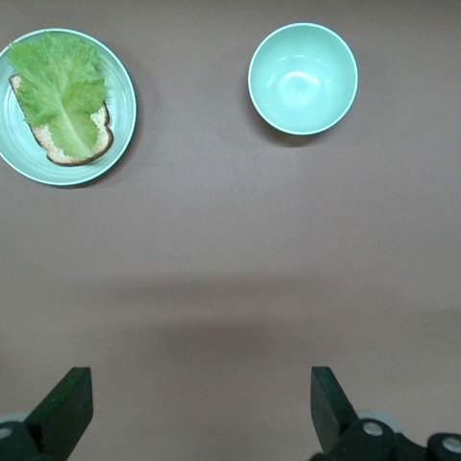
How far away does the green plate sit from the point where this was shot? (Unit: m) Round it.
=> ~0.49 m
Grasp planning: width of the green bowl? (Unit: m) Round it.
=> ~0.14 m
